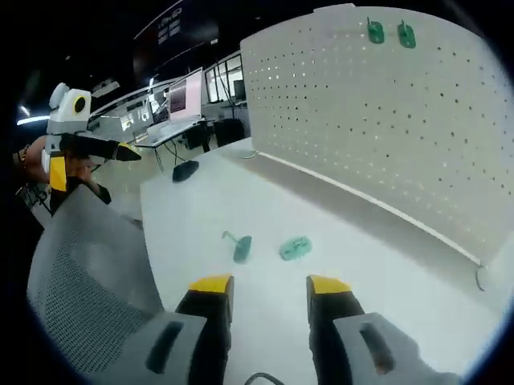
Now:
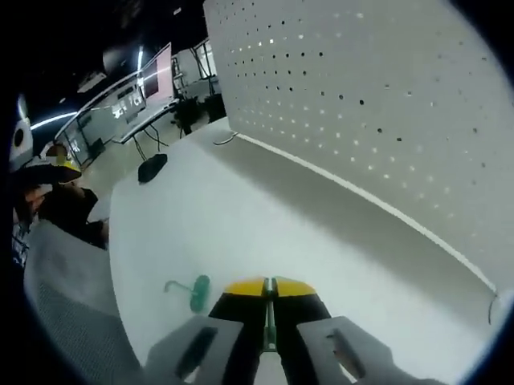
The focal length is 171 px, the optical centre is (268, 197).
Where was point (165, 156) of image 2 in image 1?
[196, 163]
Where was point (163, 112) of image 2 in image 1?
[190, 128]
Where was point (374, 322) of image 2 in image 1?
[371, 266]
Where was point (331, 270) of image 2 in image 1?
[335, 234]
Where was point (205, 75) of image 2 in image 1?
[212, 100]
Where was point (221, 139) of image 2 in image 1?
[245, 155]
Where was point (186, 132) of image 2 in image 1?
[205, 149]
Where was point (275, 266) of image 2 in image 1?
[298, 231]
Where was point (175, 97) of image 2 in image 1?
[202, 116]
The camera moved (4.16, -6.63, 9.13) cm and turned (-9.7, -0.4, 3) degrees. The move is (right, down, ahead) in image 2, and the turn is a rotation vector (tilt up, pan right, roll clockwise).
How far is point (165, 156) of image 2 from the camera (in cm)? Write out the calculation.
Same point in image 1: (196, 163)
Lens distortion: too large to triangulate
Depth ≈ 37.6 cm
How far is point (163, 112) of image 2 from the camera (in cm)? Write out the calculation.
Same point in image 1: (190, 128)
Lens distortion: too large to triangulate
Depth ≈ 46.2 cm
